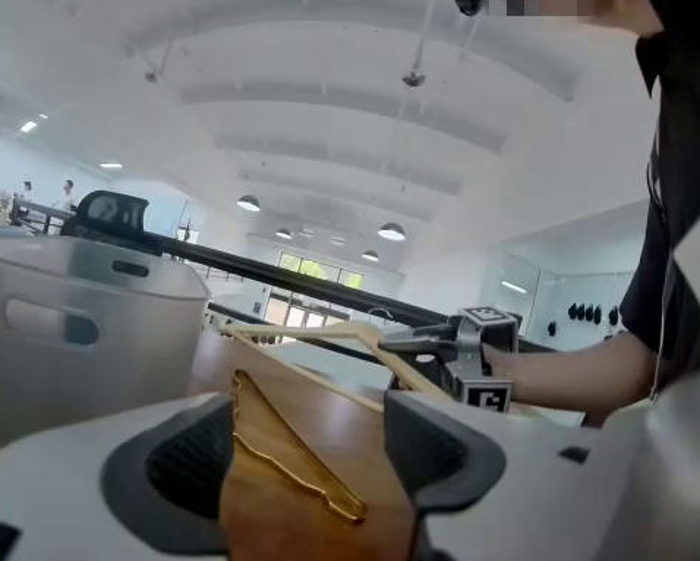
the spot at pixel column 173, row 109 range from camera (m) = 2.80
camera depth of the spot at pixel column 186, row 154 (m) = 3.60
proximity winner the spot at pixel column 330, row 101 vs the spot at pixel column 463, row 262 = spot at pixel column 330, row 101
